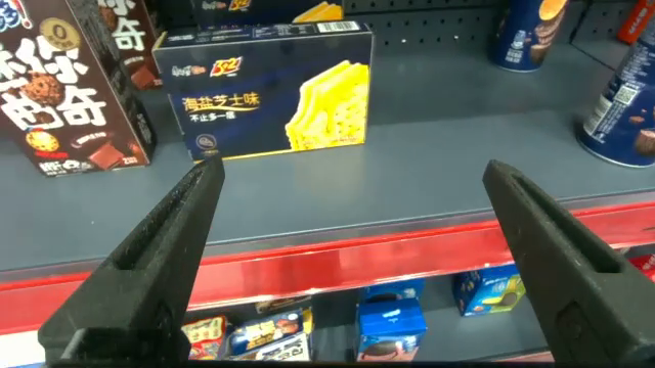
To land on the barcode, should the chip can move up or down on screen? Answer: Down.
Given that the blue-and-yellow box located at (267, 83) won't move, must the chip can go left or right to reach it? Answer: Left.
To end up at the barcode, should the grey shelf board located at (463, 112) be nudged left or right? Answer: Right.
